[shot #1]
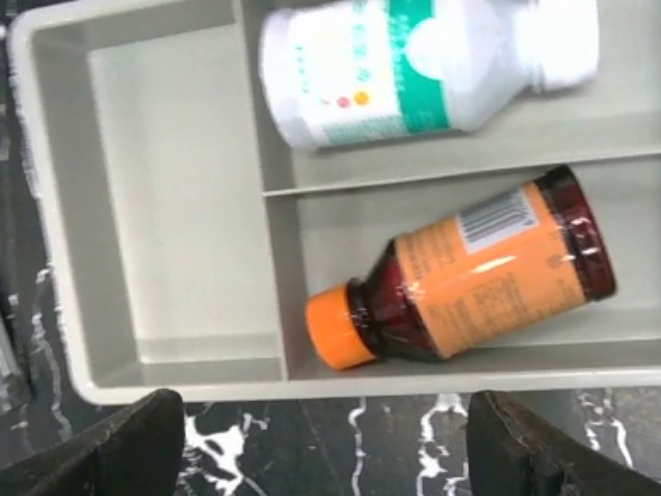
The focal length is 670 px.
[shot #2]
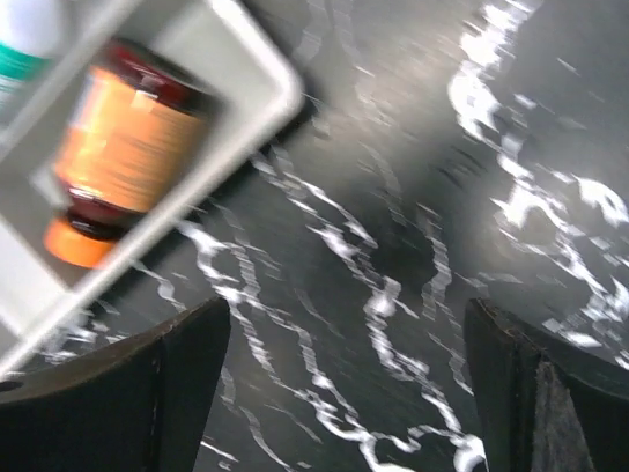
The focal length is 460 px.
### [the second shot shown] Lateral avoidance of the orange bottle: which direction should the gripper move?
right

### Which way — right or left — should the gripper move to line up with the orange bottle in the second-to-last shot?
right

